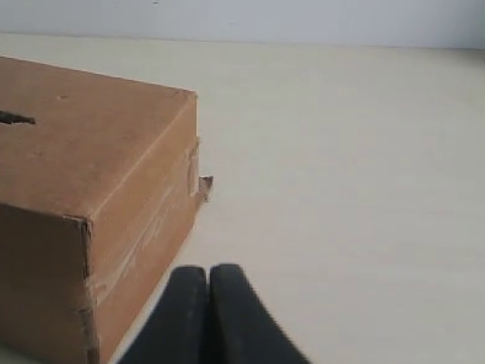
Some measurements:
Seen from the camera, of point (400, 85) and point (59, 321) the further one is point (400, 85).
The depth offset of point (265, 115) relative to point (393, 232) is 12.3 centimetres.
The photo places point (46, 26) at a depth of 69.3 centimetres.
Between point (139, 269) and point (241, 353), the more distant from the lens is point (139, 269).
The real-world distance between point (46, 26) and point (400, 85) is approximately 40.7 centimetres.
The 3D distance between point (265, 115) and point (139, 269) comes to 25.4 centimetres.
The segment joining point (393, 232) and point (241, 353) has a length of 36.3 centimetres.
